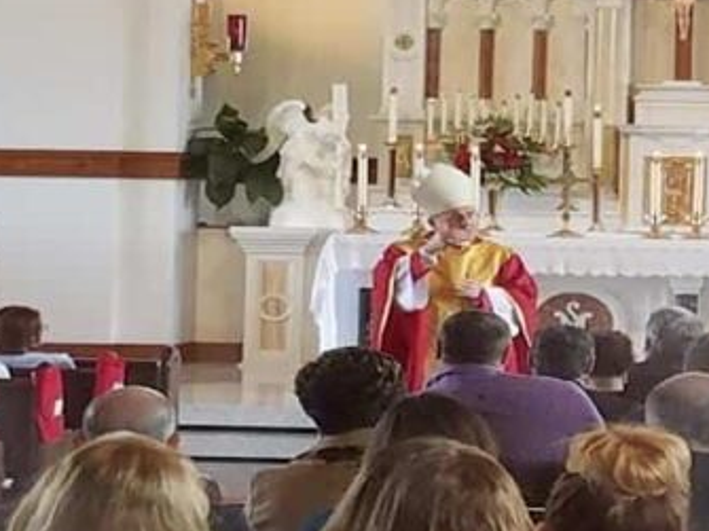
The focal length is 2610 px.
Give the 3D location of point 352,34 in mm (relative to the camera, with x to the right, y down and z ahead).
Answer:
(-12, -1589, 18056)

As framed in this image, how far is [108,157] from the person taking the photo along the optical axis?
16513 millimetres

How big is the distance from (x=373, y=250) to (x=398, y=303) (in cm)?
350

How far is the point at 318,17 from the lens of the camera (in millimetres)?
18094

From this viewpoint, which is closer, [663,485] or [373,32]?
[663,485]

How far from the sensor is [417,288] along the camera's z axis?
11.4 metres

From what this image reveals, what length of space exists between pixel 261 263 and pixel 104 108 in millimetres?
1432

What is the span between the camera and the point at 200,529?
4218mm

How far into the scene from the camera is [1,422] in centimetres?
928

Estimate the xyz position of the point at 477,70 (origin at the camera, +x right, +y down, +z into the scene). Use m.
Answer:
(0.81, -1.29, 17.27)

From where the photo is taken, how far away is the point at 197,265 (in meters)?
17.4

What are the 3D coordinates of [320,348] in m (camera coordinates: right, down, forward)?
(-0.19, 0.47, 15.05)

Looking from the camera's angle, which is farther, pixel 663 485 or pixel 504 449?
pixel 504 449

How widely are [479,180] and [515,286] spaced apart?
184 inches

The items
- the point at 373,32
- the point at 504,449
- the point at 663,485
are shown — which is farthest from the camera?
the point at 373,32

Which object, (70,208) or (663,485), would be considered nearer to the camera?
(663,485)

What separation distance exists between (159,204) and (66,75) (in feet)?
3.24

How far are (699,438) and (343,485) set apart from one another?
945mm

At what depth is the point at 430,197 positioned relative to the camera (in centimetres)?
1114

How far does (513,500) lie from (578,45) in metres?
13.0

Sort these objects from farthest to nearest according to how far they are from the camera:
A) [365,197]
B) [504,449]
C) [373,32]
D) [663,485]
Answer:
[373,32] > [365,197] > [504,449] > [663,485]

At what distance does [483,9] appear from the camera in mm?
17286

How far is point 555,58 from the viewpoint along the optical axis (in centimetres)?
1727
